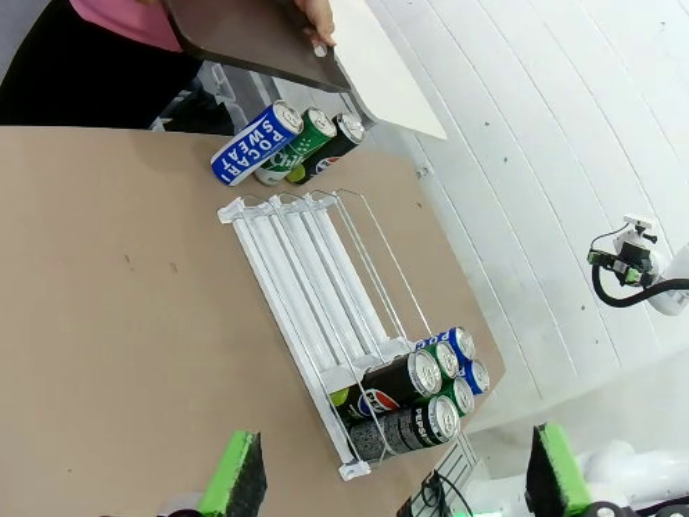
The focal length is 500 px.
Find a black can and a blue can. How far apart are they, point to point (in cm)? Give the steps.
Black can: at (348, 125), depth ≈ 71.0 cm
Blue can: at (277, 124), depth ≈ 59.9 cm
Difference across the image ≈ 10.0 cm
Depth difference = 71.0 - 59.9 = 11.1 cm
Distance = √(difference across the image² + depth difference²) = √(10.0² + 11.1²) = 14.9 cm
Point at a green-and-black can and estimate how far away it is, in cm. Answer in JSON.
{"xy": [318, 132], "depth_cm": 65.1}
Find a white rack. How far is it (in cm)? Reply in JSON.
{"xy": [337, 333], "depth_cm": 70.0}
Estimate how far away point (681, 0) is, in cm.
137.5
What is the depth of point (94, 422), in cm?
40.1
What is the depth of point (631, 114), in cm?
159.9
